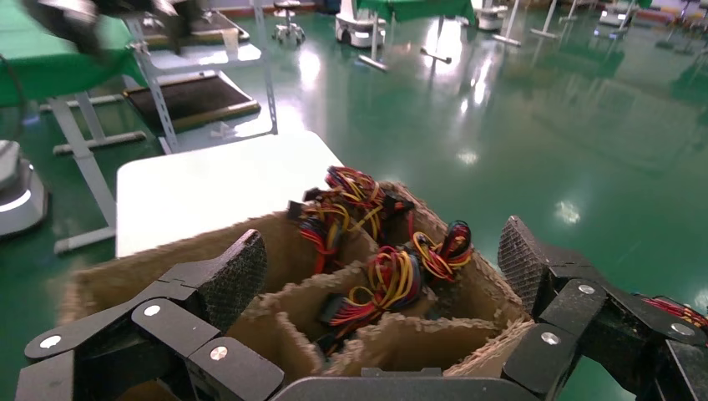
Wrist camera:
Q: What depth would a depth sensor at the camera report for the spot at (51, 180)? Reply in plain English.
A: In this image, the depth of the spot at (51, 180) is roughly 1.94 m.
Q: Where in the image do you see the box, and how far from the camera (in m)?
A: (410, 342), 0.37 m
